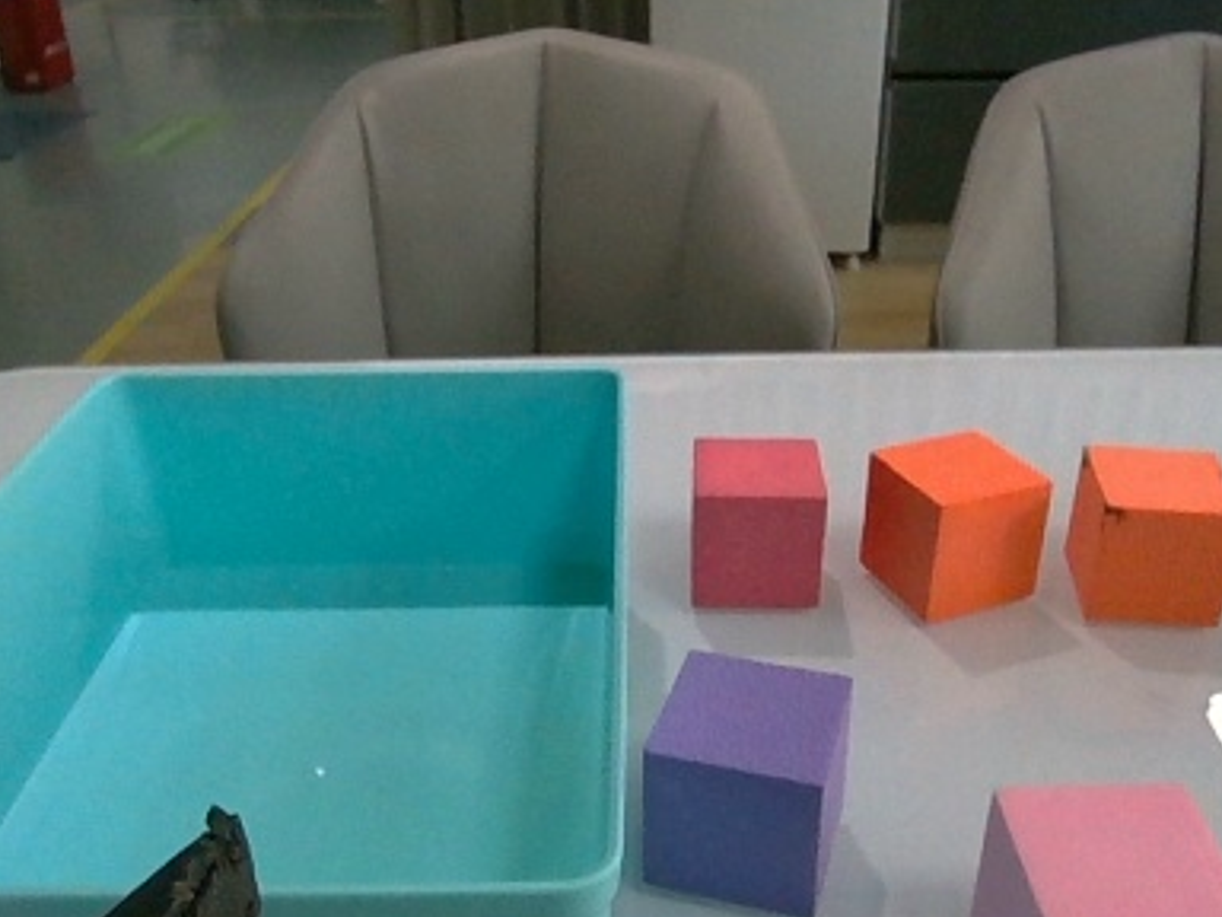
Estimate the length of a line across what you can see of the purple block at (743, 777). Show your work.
True span ≈ 8.0 cm
Edges: (719, 897), (766, 663)
Span in the image = √((766 - 719)² + (897 - 663)²) = 239 px
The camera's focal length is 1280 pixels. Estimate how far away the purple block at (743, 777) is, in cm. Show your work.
Distance from the camera = focal length · true span / span in the image = 1280 · 8.0 / 239 = 42.8 cm
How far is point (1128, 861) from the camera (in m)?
0.358
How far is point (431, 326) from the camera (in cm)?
101.9
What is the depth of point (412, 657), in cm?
55.2
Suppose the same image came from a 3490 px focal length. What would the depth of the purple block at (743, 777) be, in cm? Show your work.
Distance from the camera = focal length · true span / span in the image = 3490 · 8.0 / 239 = 116.8 cm
